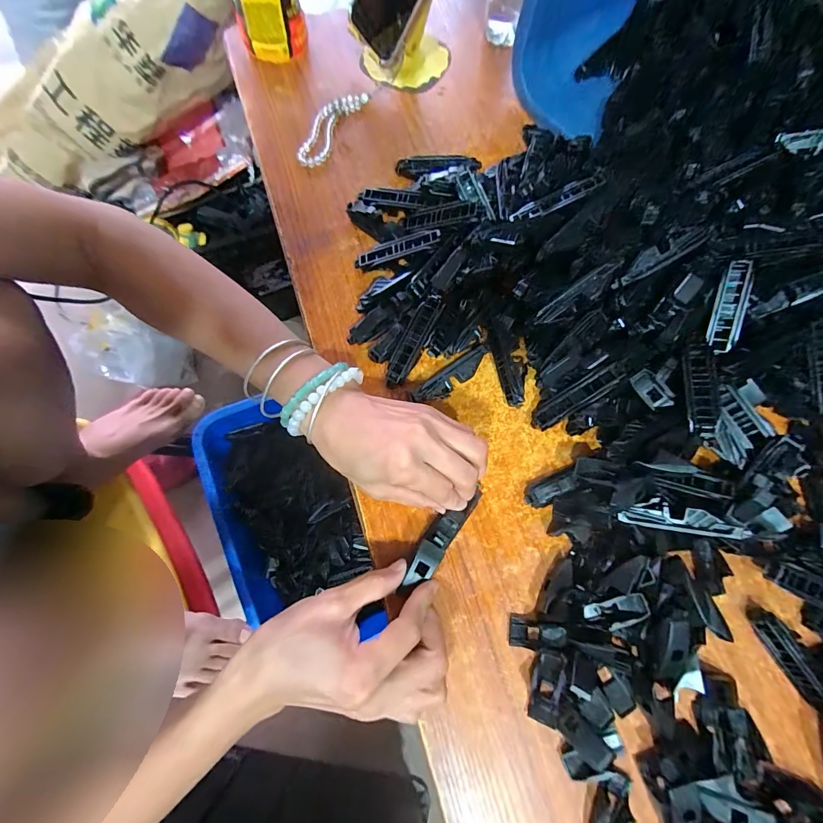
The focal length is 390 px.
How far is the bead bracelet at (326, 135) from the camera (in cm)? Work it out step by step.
Endpoints: (365, 92), (308, 168)
Real size: about 9.7 cm
Apparent size = sqrt((365 - 308)^2 + (168 - 92)^2) = 95 px
Depth = focal length * real size / apparent size = 390 * 9.7 / 95 = 39.8 cm
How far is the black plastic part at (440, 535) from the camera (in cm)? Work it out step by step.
Endpoints: (477, 489), (417, 585)
Real size: about 8.2 cm
Apparent size = sqrt((477 - 417)^2 + (585 - 489)^2) = 113 px
Depth = focal length * real size / apparent size = 390 * 8.2 / 113 = 28.3 cm
